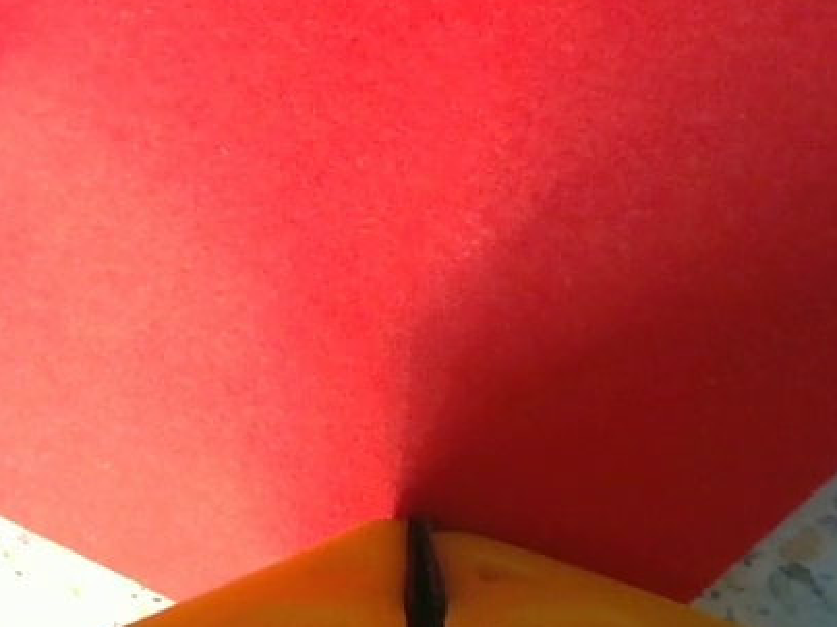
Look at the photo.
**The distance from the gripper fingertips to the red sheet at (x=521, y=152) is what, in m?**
0.050

